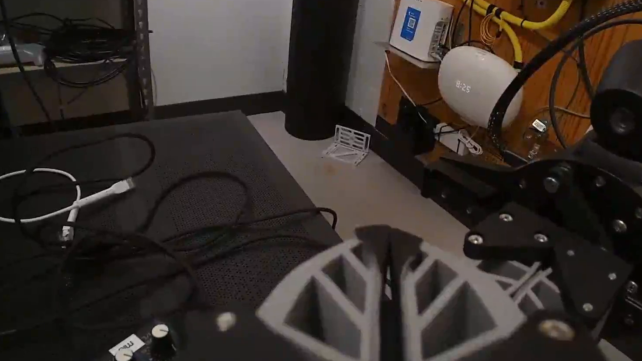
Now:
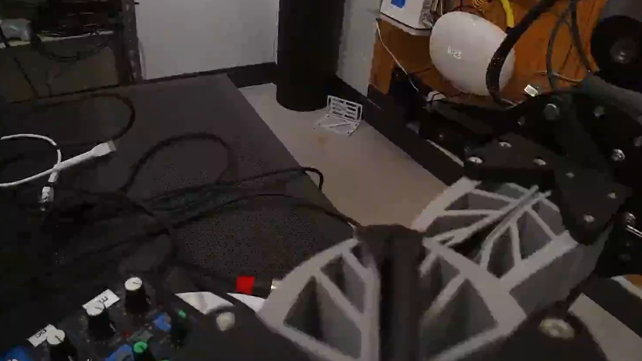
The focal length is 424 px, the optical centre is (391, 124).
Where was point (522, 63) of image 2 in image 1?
[529, 99]
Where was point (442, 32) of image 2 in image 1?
[451, 66]
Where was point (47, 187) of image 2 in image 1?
[68, 226]
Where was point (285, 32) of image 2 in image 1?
[295, 63]
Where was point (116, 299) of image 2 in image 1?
[141, 344]
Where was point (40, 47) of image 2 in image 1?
[54, 73]
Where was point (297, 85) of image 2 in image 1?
[307, 117]
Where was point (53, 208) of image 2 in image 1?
[73, 247]
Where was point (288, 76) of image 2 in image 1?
[298, 107]
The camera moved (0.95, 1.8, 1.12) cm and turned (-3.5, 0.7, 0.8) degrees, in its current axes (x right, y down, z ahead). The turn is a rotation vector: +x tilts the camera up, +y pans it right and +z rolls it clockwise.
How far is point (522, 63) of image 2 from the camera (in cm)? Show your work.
Same point in image 1: (529, 99)
Lens distortion: small
Corrected for the turn = (529, 99) rotated by (3.5, -0.7, -0.8) degrees = (524, 71)
Disparity in y = 71 - 63 = 8 px, too small to triangulate
Depth ~ 116.2 cm
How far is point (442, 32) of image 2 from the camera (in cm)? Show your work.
Same point in image 1: (451, 66)
Lens distortion: small
Corrected for the turn = (451, 66) rotated by (3.5, -0.7, -0.8) degrees = (445, 39)
Disparity in y = 39 - 32 = 7 px, too small to triangulate
Depth ~ 119.8 cm
